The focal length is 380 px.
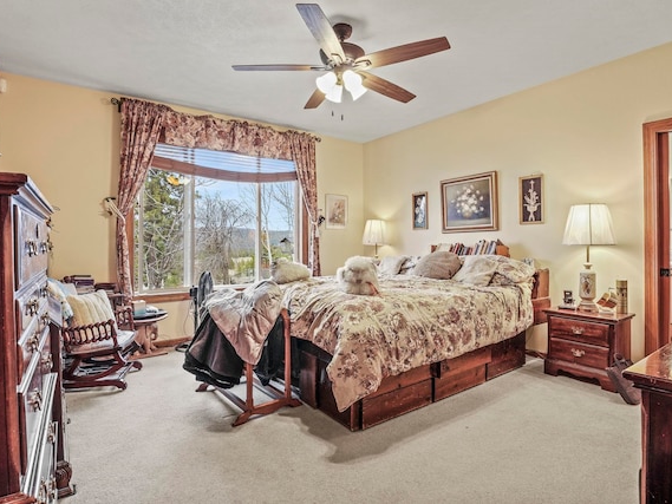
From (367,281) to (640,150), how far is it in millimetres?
2685

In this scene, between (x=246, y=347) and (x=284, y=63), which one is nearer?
(x=246, y=347)

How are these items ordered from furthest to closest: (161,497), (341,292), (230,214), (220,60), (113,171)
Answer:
(230,214) → (113,171) → (220,60) → (341,292) → (161,497)

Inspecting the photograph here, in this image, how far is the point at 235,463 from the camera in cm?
205

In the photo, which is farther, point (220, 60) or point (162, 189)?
point (162, 189)

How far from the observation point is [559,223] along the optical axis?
12.5 ft

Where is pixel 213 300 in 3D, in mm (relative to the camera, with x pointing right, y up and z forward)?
(-903, -357, 2799)

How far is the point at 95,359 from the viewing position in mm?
3771

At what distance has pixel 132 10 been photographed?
2649 mm

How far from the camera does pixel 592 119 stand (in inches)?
139

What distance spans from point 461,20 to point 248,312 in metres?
2.58

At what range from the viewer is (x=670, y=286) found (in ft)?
10.4

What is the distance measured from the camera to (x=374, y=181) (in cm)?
601

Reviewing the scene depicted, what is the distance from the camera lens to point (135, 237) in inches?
173

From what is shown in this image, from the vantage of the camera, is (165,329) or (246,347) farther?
(165,329)

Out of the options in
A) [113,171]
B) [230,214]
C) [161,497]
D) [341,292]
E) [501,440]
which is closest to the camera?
[161,497]

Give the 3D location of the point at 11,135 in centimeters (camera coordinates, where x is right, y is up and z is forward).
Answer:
(-309, 111, 366)

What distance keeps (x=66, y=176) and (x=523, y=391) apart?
476 centimetres

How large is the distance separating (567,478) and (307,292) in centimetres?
195

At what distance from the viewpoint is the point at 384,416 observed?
98.9 inches

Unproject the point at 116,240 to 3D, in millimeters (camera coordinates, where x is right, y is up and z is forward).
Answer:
(-2373, 127, 4132)

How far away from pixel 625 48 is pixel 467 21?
1.53m

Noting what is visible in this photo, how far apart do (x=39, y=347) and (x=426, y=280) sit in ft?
10.8
